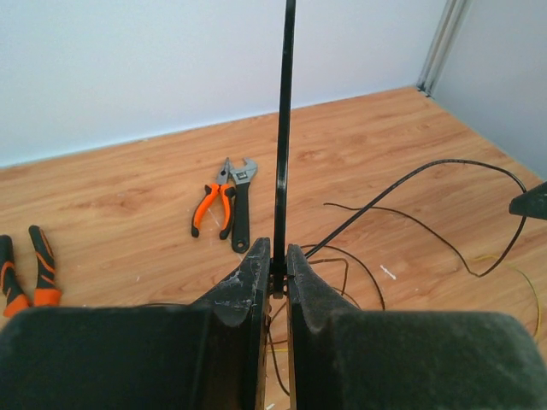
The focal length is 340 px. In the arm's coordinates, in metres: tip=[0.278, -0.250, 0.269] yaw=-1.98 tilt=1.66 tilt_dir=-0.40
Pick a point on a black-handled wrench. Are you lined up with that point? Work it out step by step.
Black-handled wrench: pixel (242, 175)
Going straight down, the gripper lands at: (271, 408)
Offset right in the picture ≈ -0.061 m
Offset up in the picture ≈ 0.329 m
Picture right, in the arm's axes = (cos(yaw), sin(yaw)) = (cos(-1.98), sin(-1.98)) = (-0.398, -0.917)
Picture up, in the arm's axes = (-sin(yaw), cos(yaw)) = (0.917, -0.398)
Move = offset right * picture right + offset up * picture up = -0.061 * (-0.398, -0.917) + 0.329 * (0.917, -0.398) = (0.326, -0.075) m
Target = tip + move = (0.278, -0.250) + (0.326, -0.075) = (0.604, -0.325) m
Length of the move = sqrt(0.326^2 + (-0.075)^2) = 0.335 m
Lined up (within 0.02 m)? 0.335 >= 0.02, so no
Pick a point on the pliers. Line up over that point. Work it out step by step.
Pliers: pixel (46, 294)
Going straight down, the gripper lands at: (271, 408)
Offset right in the picture ≈ -0.262 m
Offset up in the picture ≈ 0.100 m
Picture right, in the arm's axes = (cos(yaw), sin(yaw)) = (cos(-1.98), sin(-1.98)) = (-0.398, -0.917)
Picture up, in the arm's axes = (-sin(yaw), cos(yaw)) = (0.917, -0.398)
Move = offset right * picture right + offset up * picture up = -0.262 * (-0.398, -0.917) + 0.100 * (0.917, -0.398) = (0.196, 0.200) m
Target = tip + move = (0.278, -0.250) + (0.196, 0.200) = (0.474, -0.050) m
Length of the move = sqrt(0.196^2 + 0.200^2) = 0.280 m
Lined up to begin with (within 0.02 m)? 0.280 >= 0.02, so no
